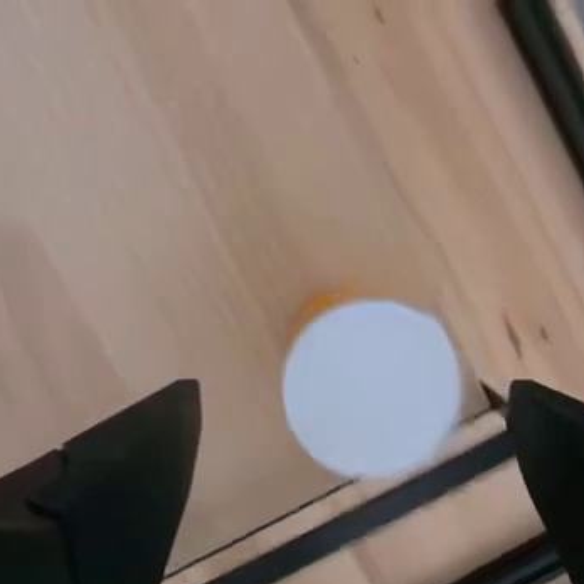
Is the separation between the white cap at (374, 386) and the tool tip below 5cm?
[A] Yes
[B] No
A
